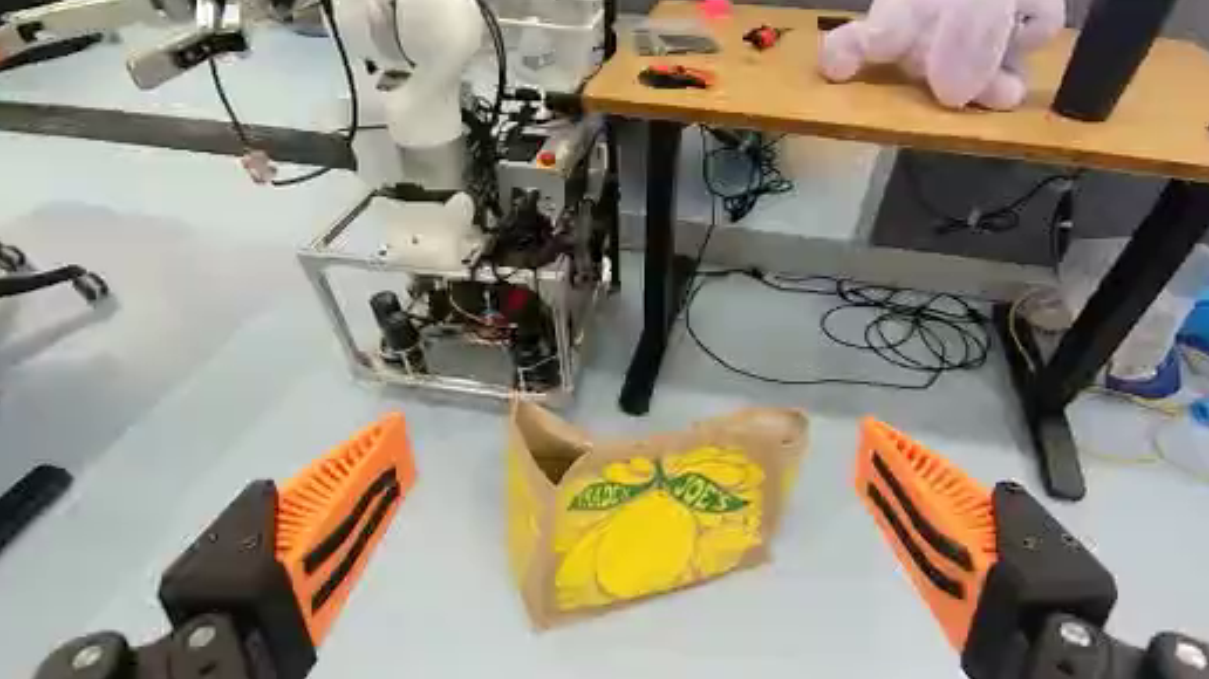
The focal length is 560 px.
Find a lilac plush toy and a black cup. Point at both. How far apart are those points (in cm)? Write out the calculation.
Lilac plush toy: pixel (964, 38), depth: about 72.9 cm
Black cup: pixel (1135, 3), depth: about 66.3 cm
Offset in the image plane: about 17.7 cm
Depth offset = 72.9 - 66.3 = 6.6 cm
Total distance = sqrt(offset in the image plane^2 + depth offset^2) = sqrt(17.7^2 + 6.6^2) = 18.9 cm
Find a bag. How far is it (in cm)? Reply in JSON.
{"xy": [615, 523], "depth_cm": 88.8}
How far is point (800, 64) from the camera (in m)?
0.93
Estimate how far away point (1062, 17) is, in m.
0.72
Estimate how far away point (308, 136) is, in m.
2.36
